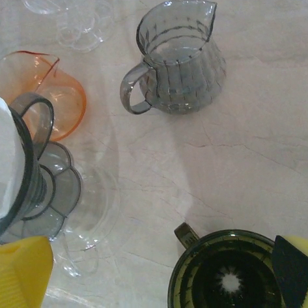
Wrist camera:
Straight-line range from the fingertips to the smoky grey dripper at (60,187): 6.0 in.
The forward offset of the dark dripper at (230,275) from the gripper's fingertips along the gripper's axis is 4.4 in.
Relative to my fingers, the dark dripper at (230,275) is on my right.
